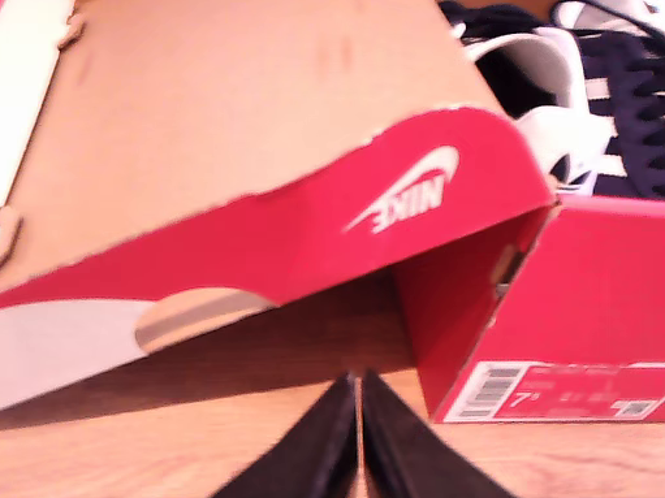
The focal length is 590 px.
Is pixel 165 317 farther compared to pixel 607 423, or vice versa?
pixel 607 423

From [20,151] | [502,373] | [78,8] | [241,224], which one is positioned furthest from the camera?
[78,8]

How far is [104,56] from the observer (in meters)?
0.338

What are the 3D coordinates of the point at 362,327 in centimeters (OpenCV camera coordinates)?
(1.3, 3.4, 25.8)

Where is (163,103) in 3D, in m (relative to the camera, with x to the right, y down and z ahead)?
(-0.078, -0.067, 0.276)

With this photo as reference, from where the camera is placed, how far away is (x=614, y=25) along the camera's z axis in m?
0.335

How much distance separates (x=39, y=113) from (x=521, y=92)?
248mm

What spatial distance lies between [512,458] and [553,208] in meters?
0.122

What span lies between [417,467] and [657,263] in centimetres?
11.6

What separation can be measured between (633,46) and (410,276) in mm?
188

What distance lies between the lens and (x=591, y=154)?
0.224 metres

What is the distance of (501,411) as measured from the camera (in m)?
0.218

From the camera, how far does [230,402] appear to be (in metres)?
0.221

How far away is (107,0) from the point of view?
399mm

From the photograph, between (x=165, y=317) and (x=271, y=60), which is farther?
(x=271, y=60)

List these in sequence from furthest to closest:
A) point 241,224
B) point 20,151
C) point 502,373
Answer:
point 20,151, point 502,373, point 241,224

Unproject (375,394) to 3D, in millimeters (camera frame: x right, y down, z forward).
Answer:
(8, 29, 115)

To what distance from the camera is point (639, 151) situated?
29.3 cm

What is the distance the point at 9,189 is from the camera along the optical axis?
27.2cm

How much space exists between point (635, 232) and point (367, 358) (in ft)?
0.401

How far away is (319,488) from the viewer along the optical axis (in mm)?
83

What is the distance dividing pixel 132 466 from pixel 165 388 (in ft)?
0.104
